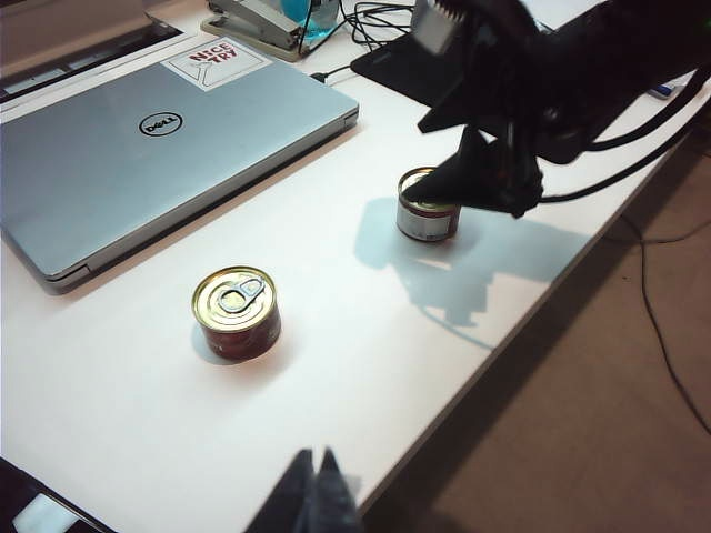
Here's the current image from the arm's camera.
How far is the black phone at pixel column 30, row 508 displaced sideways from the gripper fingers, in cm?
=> left: 17.1
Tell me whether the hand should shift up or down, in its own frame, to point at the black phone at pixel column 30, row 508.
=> down
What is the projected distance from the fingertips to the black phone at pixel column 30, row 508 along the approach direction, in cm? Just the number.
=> 10.7
